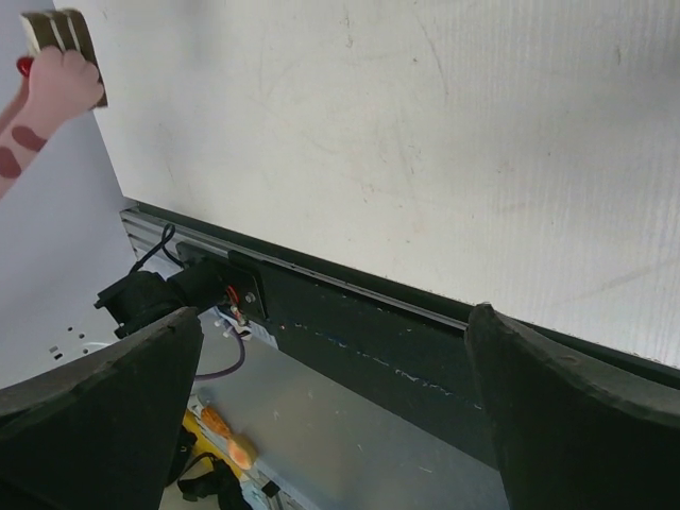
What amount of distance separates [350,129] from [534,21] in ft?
0.502

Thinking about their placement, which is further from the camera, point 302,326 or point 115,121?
point 115,121

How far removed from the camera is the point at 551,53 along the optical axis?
0.788ft

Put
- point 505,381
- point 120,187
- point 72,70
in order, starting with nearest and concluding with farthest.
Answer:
point 505,381
point 72,70
point 120,187

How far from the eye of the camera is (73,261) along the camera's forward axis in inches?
30.88

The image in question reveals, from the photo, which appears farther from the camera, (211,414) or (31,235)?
(211,414)

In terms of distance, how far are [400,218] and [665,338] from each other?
0.187 metres

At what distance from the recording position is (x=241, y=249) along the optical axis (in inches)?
22.76

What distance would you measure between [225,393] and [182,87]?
0.543m

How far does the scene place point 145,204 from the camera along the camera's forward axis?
0.753 metres

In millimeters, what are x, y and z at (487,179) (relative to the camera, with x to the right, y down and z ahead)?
(94, -49, 295)

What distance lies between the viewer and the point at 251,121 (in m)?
0.442

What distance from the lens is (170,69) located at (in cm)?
50.5

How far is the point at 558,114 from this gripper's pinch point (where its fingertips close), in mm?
184

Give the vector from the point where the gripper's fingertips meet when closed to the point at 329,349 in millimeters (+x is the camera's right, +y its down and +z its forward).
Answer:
(-9, 86, 361)

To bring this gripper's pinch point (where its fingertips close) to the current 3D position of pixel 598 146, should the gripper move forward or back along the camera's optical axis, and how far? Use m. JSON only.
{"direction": "forward", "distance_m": 0.093}

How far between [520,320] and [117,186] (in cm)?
73.0

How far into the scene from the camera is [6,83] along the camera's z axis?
658 millimetres

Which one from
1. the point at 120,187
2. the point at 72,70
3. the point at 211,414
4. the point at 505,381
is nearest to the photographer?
the point at 505,381

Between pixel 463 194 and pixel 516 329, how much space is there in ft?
0.687

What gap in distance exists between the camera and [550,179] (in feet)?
0.876

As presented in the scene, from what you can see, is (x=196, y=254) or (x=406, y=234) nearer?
(x=406, y=234)

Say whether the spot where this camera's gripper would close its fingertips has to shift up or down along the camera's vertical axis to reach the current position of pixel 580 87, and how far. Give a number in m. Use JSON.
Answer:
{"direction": "up", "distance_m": 0.106}

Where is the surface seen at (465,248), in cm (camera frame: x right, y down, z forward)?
(9.0, -0.5, 32.8)

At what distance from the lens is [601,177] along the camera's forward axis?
248mm

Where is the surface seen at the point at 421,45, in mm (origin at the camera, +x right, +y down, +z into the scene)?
(51, -132, 289)

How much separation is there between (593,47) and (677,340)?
0.166 metres
